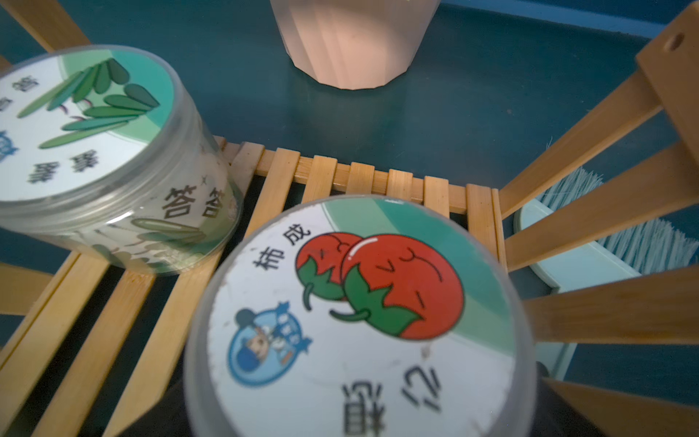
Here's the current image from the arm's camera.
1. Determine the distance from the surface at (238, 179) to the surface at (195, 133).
Best guess: 8.2 centimeters.
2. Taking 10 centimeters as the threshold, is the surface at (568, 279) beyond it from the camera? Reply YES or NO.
YES
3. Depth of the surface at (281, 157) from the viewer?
Maybe 20.4 centimeters.
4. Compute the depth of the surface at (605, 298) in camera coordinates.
The surface at (605, 298) sits about 10.4 centimeters away.
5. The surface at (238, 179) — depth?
It's 19.2 centimeters away.
